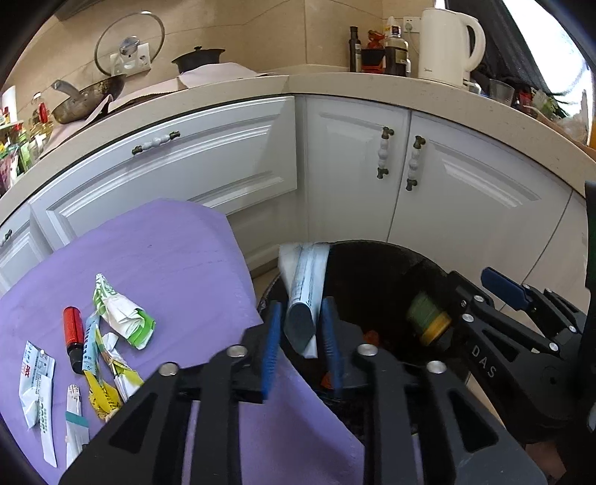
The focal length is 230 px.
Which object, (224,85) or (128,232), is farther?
(224,85)

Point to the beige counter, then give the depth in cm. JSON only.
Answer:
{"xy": [372, 87], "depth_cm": 35.7}

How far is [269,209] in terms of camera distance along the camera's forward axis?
77.8 cm

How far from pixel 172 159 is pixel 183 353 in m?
0.484

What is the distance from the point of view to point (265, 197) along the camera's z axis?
2.271 feet

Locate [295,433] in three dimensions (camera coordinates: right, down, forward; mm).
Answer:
(-3, 101, 97)

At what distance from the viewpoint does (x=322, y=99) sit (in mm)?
506

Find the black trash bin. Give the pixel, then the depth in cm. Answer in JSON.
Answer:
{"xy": [372, 269], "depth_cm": 34.3}

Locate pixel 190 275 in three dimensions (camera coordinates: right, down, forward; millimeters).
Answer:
(-101, 22, 191)

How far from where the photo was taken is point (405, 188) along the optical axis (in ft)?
1.468

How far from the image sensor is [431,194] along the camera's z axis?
1.309 ft

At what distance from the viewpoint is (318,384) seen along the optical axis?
12.66 inches

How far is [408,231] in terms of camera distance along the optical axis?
49.1 centimetres

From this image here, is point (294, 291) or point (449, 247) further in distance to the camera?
point (449, 247)

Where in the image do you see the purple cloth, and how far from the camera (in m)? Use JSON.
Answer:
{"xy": [167, 254], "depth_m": 0.215}

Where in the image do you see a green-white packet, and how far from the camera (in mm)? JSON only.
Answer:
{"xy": [123, 309], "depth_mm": 132}

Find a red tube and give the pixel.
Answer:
(73, 335)

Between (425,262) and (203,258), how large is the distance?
0.948 feet

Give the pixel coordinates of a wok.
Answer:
[89, 99]

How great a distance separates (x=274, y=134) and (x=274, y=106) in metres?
0.084

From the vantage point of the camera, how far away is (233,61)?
0.810 m

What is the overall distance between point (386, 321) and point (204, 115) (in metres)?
0.585

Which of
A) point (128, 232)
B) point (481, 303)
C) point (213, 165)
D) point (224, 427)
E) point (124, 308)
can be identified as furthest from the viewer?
point (213, 165)
